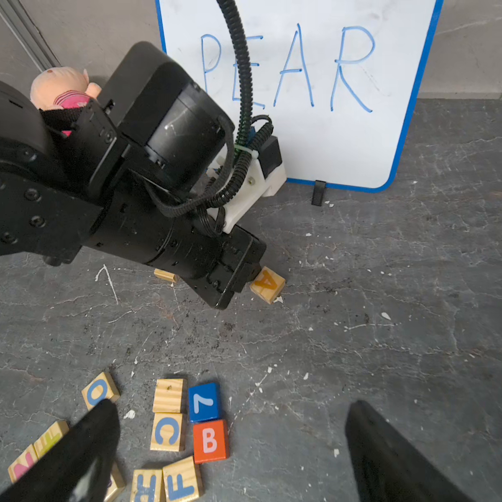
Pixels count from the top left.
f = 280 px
### How far to the side of the end effector does the wooden block at x=182, y=473 lie? (Unit: centimetres)
Left 4.9 centimetres.

### Tell me whether the hand should shift up or down, as the wrist camera sees it, to point at the wooden block at x=182, y=473.
Down.

